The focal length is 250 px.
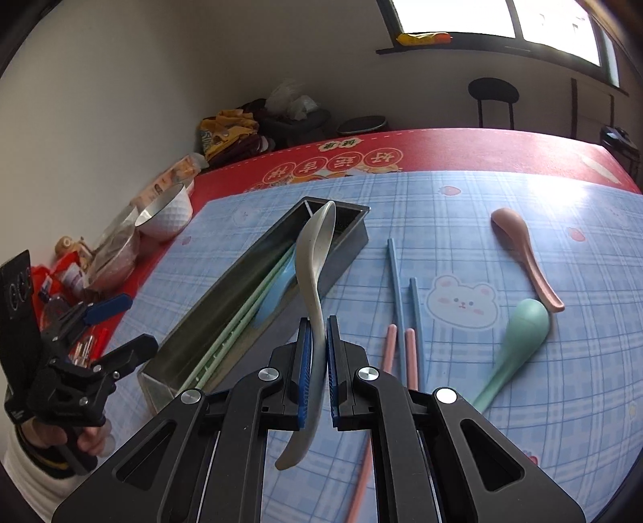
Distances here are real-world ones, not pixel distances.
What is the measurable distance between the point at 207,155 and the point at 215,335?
786 millimetres

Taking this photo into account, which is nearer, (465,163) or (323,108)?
(465,163)

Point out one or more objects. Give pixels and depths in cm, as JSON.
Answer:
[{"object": "grey spoon", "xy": [316, 258], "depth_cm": 12.9}]

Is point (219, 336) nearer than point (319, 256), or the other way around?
point (319, 256)

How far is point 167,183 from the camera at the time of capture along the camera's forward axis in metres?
0.684

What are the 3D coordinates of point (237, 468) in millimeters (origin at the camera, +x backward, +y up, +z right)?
(-40, -45, -18)

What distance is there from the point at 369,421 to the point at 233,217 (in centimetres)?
41.7

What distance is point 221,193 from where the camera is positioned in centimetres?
53.9

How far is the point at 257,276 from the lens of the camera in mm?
276

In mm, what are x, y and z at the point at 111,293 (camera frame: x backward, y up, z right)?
(-428, -61, -477)

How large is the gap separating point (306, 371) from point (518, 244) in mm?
232

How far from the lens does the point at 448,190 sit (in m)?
0.284

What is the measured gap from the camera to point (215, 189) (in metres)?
0.576

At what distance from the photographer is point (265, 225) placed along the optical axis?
364 millimetres

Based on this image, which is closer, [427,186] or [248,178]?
[427,186]

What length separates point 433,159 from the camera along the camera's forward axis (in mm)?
348

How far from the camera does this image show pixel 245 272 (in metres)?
0.262

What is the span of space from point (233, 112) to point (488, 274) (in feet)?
3.613
